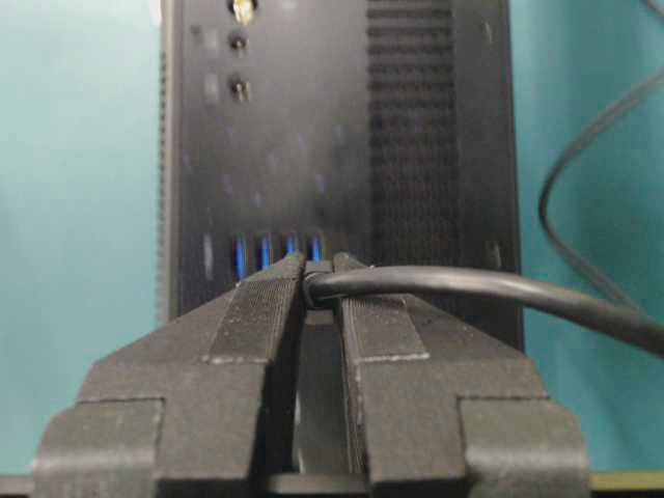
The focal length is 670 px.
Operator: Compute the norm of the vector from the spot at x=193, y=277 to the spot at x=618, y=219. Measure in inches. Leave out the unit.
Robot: 12.3
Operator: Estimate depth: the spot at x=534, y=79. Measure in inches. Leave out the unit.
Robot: 17.5
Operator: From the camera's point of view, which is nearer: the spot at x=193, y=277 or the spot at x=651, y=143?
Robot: spot at x=193, y=277
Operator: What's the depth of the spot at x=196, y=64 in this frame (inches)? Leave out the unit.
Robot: 9.4
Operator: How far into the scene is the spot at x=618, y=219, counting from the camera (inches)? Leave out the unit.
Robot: 17.0
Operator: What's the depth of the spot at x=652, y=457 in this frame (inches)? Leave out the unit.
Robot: 16.2
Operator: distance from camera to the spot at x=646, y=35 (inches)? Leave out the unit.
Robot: 17.6
